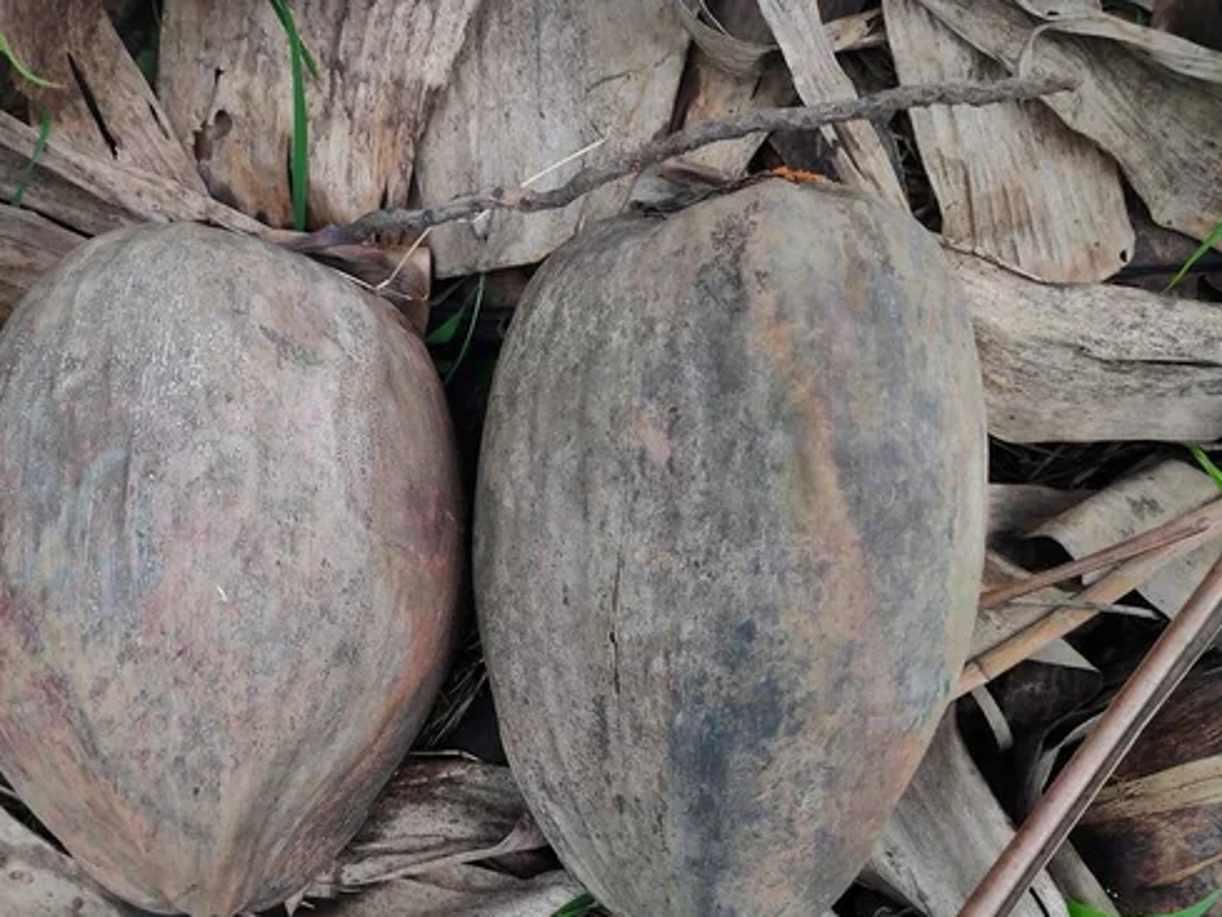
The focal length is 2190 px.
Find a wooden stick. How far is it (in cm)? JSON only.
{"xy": [683, 146], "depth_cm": 68.3}
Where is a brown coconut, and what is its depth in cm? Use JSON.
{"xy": [730, 548], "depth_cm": 63.0}
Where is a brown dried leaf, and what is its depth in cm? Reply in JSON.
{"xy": [953, 870], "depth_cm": 76.0}
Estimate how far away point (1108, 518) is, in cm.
76.8
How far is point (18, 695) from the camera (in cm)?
65.7
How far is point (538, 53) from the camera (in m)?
0.762
